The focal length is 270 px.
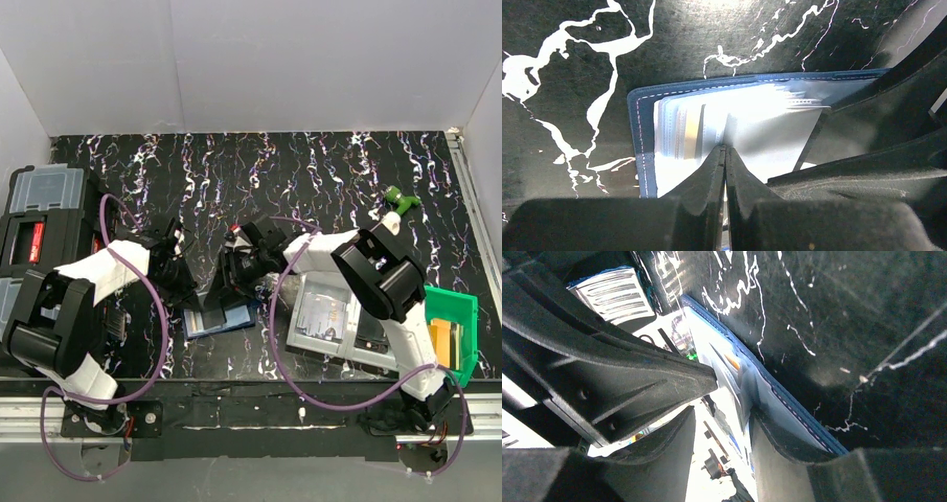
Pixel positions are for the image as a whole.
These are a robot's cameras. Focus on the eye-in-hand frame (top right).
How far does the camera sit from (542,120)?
107 mm

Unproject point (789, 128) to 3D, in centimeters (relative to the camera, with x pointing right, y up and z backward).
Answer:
(3.7, -0.2, -15.3)

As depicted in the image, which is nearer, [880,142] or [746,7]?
[746,7]

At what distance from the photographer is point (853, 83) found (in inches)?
5.85

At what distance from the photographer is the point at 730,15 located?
99mm

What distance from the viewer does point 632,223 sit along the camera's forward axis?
3.2cm

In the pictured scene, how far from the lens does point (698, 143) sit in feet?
0.47

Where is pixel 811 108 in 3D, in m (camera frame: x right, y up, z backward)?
(0.048, 0.009, -0.149)

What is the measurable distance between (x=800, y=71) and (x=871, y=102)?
0.04 meters

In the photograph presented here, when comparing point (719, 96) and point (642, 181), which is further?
point (642, 181)

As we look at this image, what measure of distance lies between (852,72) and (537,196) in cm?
18.4

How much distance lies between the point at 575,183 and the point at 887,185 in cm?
15.3

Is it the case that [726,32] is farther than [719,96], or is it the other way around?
[719,96]

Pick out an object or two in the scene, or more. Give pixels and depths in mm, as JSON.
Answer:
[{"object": "gold-tan credit card", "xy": [689, 133], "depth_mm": 138}, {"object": "sleeves", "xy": [762, 116], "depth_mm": 142}]

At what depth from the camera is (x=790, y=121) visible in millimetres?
149

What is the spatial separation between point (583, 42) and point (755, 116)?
0.08 meters

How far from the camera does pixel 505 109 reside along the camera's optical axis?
0.322 feet

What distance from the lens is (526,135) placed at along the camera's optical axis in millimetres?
110
